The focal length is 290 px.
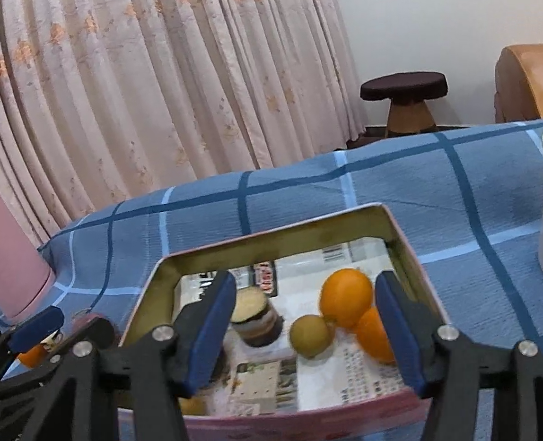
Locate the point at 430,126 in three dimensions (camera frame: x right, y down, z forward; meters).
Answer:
(1.093, -0.648, 1.714)

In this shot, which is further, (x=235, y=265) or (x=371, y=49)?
(x=371, y=49)

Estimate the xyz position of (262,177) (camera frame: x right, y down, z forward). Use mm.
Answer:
(-9, -45, 301)

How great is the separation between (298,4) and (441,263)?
2.05 m

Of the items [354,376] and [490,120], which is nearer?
[354,376]

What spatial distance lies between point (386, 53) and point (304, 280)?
2.37 meters

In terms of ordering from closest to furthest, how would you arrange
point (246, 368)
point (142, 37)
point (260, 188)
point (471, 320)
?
1. point (471, 320)
2. point (246, 368)
3. point (260, 188)
4. point (142, 37)

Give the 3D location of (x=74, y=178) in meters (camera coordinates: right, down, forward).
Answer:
(-0.735, -0.139, 0.883)

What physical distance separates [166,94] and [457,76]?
2044 mm

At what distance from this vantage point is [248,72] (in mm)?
1360

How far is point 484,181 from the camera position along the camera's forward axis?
0.661 ft

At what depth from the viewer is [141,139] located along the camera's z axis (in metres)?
1.12

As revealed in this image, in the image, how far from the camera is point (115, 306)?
0.28 meters

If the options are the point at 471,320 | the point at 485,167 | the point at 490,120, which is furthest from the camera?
the point at 490,120

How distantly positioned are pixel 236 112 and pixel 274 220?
1.29 metres

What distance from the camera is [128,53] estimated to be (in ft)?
3.15

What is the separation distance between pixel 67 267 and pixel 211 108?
107.4 cm

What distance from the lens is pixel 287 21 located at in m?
1.59

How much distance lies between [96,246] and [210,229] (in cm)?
20.1

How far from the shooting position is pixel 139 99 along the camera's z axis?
1.05m

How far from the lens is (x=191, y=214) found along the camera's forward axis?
1.021 ft

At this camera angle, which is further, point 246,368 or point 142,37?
point 142,37

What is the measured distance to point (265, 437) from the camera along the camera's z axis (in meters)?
0.12
